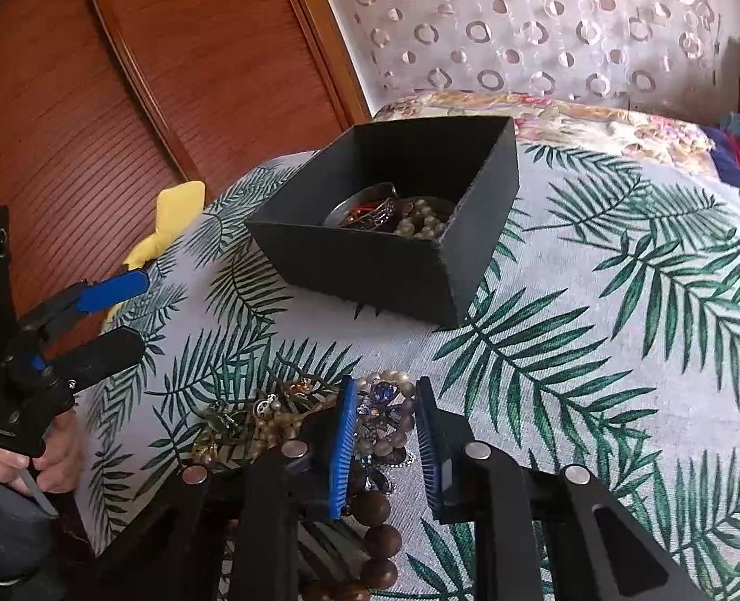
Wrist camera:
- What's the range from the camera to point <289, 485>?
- Estimated at 6.6 centimetres.
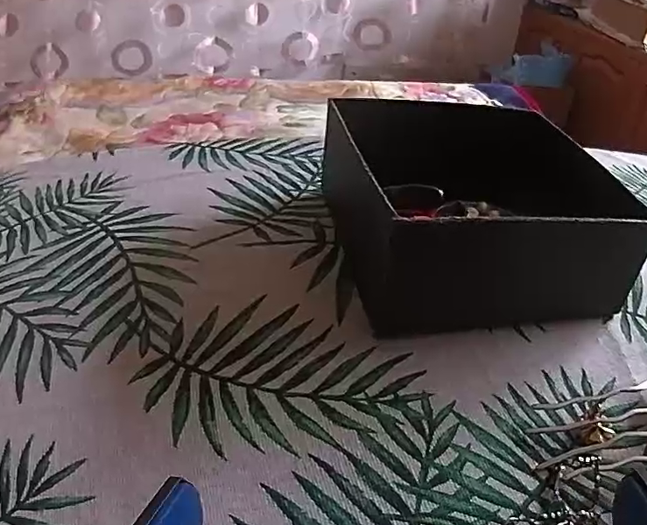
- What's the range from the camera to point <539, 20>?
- Estimated at 193.7 centimetres.
